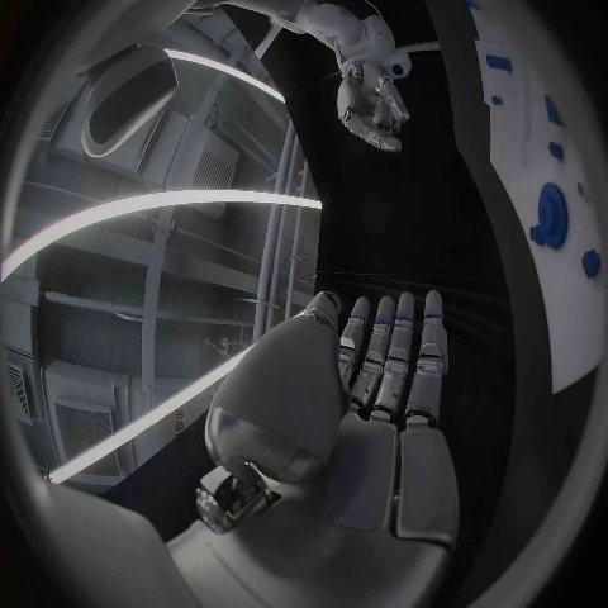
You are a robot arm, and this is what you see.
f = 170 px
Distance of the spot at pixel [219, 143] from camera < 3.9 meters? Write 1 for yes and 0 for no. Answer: 1
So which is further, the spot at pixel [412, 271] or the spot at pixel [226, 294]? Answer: That would be the spot at pixel [226, 294].
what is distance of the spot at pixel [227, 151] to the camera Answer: Depth: 2.19 meters.
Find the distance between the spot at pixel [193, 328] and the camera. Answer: Estimated at 1.89 meters.
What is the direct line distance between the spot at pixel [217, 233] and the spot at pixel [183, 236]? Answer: About 0.47 meters, straight-line.
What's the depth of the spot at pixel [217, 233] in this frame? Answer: 2.10 meters or so.
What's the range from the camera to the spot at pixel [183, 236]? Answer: The depth is 1.76 meters.
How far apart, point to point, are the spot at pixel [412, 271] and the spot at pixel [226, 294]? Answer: approx 2.10 meters
